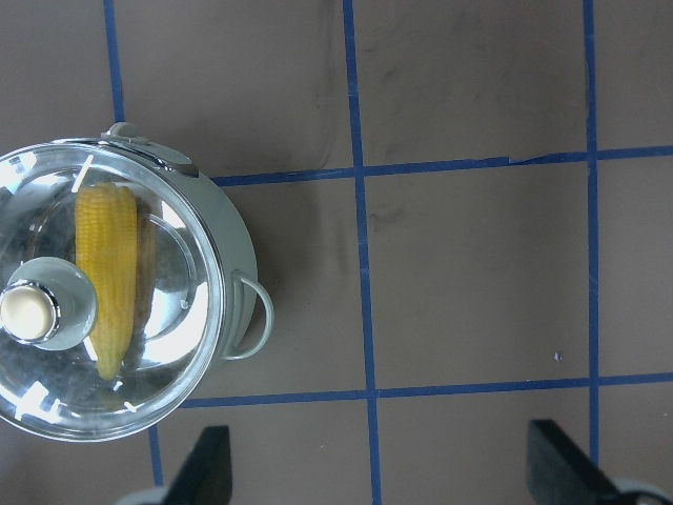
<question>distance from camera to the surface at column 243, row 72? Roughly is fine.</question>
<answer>49 centimeters.</answer>
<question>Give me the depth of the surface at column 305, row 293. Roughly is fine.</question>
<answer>52 centimeters.</answer>
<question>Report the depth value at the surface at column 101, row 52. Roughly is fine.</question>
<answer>49 centimeters.</answer>
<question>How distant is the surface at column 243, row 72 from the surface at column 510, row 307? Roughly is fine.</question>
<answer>37 centimeters.</answer>
